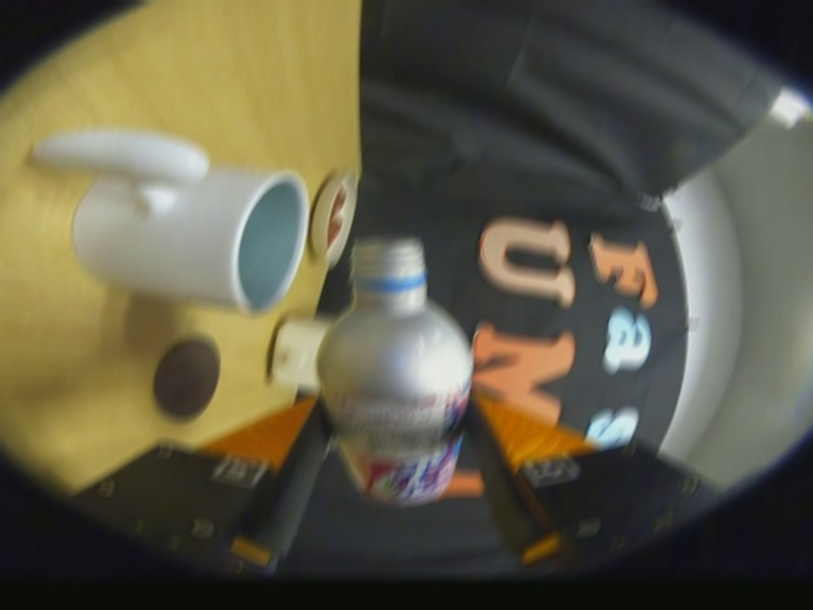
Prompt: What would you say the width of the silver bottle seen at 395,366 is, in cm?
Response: About 5.9 cm across.

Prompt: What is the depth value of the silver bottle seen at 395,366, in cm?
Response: Around 10.6 cm.

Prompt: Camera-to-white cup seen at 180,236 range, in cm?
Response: It's 9.3 cm away.

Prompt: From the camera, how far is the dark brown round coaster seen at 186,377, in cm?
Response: Maybe 22.1 cm.

